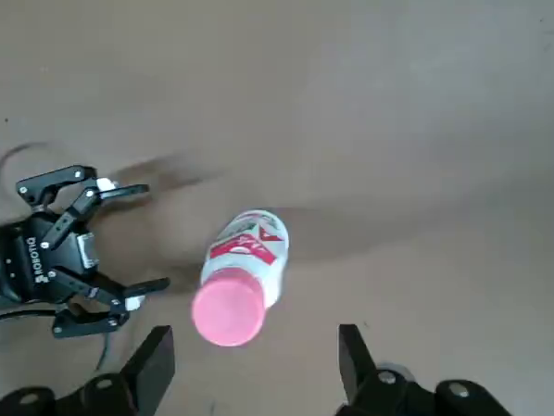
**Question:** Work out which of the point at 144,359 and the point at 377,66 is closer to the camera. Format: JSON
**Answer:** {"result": "point at 144,359"}

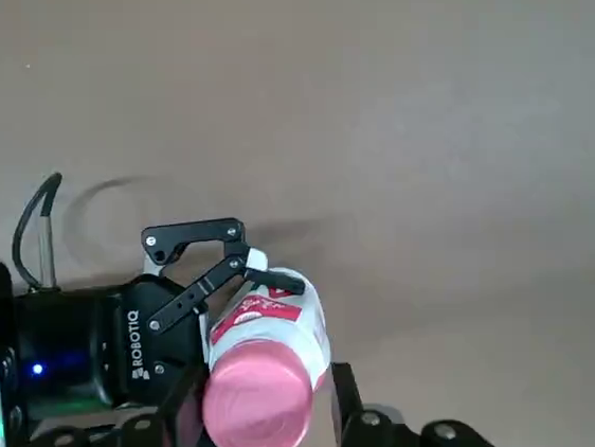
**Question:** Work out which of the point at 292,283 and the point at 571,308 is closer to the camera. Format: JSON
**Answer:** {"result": "point at 292,283"}

